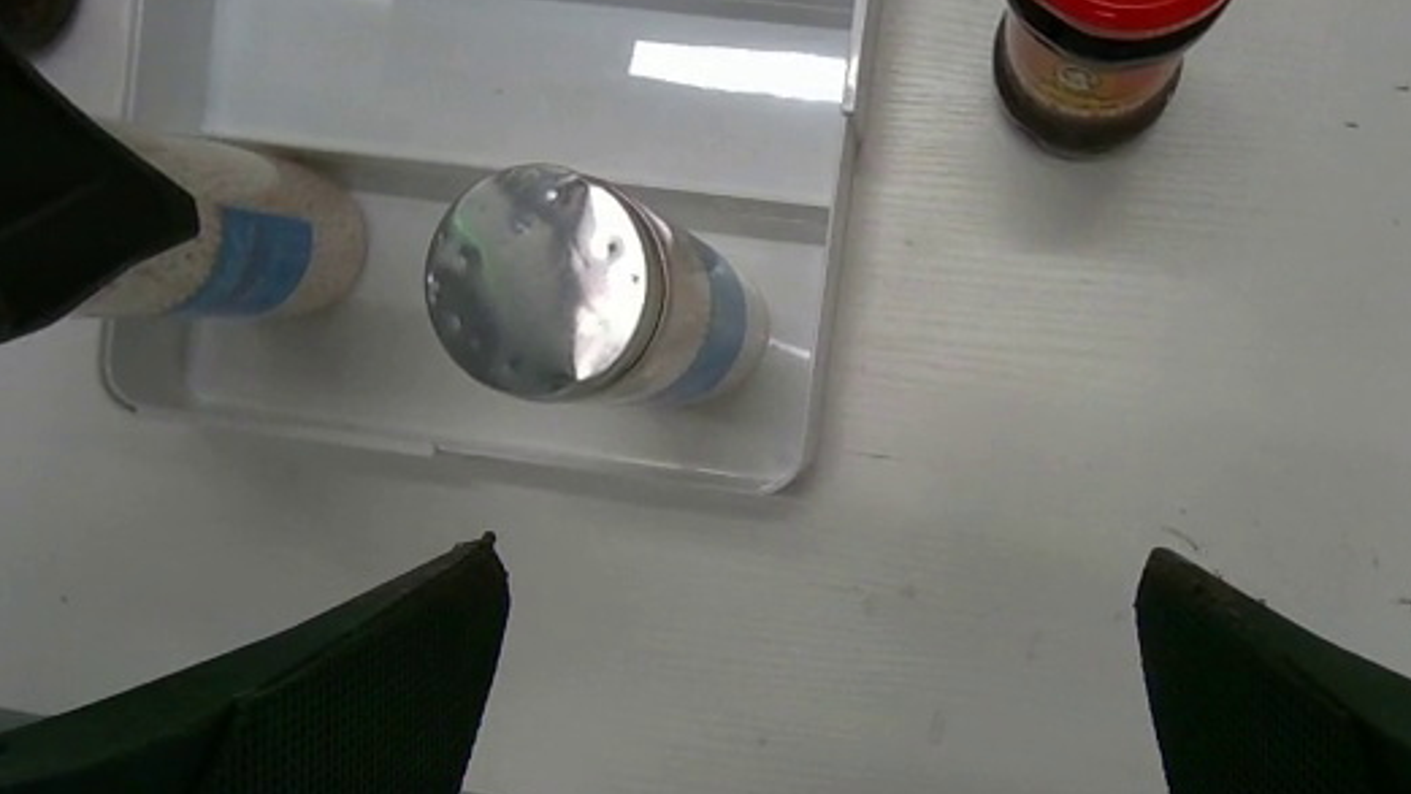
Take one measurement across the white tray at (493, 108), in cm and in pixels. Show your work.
Real size ≈ 27.2 cm
Opposite edges: (130, 75), (856, 141)
Size in pixels = sqrt((856 - 130)^2 + (141 - 75)^2) = 729 px
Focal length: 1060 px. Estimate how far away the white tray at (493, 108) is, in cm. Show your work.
Depth = focal length * real size / size in pixels = 1060 * 27.2 / 729 = 39.6 cm
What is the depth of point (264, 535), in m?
0.431
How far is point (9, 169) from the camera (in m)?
0.239
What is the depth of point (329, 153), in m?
0.411
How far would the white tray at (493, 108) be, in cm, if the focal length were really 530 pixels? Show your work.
Depth = focal length * real size / size in pixels = 530 * 27.2 / 729 = 19.8 cm
